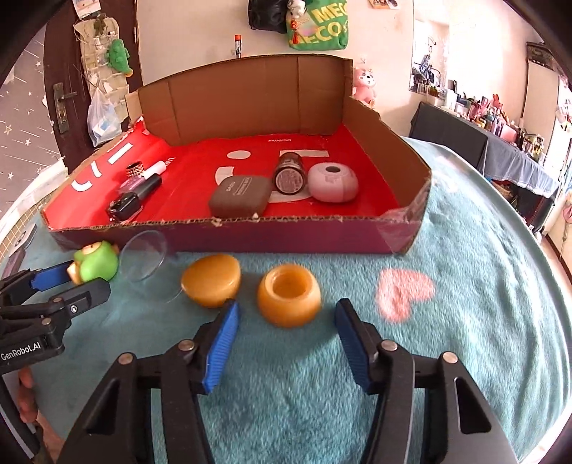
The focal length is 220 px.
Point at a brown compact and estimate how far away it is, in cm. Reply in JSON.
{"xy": [241, 195], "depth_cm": 16.9}
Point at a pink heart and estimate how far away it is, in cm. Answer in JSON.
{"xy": [400, 287], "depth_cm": 13.1}
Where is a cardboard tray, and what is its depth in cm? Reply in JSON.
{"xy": [271, 105], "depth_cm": 28.8}
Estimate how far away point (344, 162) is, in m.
0.241
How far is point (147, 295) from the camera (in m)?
0.130
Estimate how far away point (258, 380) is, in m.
0.096
